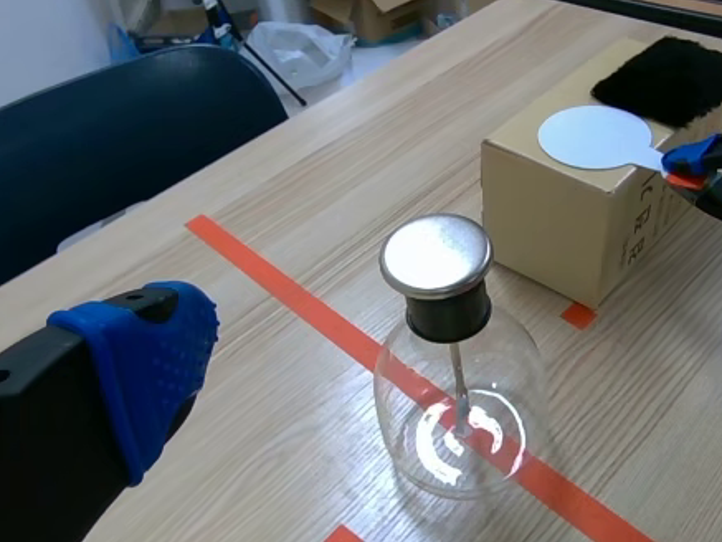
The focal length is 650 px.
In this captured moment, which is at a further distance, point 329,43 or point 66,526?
point 329,43

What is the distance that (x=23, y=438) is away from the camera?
0.077 metres

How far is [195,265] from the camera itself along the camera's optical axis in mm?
528

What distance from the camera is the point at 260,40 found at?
2165mm

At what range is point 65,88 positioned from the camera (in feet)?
2.113

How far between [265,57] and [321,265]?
1.798m

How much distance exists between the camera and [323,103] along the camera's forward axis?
67.3 cm

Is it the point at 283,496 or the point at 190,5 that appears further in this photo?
the point at 190,5

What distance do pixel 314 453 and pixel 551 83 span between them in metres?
0.440

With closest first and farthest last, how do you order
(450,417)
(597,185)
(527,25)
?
1. (450,417)
2. (597,185)
3. (527,25)

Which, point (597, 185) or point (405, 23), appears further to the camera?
point (405, 23)

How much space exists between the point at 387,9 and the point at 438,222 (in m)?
2.061

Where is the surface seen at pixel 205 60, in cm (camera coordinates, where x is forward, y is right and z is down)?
(69.1, -15.9, -21.8)

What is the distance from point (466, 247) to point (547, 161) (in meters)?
0.150

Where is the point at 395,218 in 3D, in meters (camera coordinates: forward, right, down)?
(0.527, 0.029, -0.042)

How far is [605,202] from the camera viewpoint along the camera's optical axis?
0.367 metres

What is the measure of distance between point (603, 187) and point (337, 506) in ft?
0.776

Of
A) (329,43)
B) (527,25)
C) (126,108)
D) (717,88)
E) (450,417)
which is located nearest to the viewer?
(450,417)

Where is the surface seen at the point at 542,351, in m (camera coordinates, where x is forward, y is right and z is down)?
(0.412, 0.118, 0.052)

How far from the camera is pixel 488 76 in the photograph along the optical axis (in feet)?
2.165

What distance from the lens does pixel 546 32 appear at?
70.9cm

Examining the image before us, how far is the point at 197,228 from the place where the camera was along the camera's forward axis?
0.562 metres

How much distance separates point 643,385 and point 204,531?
27.1 cm
